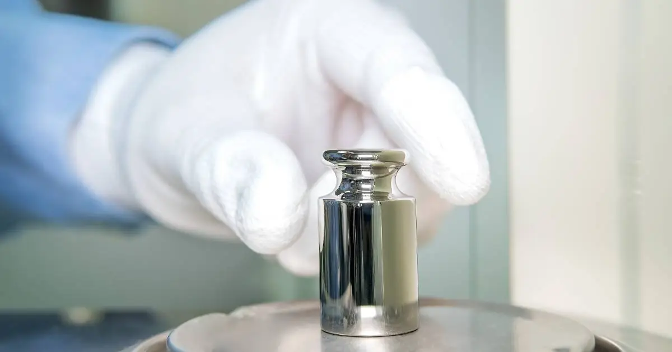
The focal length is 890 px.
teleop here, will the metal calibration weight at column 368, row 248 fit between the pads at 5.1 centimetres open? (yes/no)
Yes.
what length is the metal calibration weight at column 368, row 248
6.1 centimetres.
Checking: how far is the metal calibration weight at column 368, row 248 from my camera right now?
29.2 centimetres.
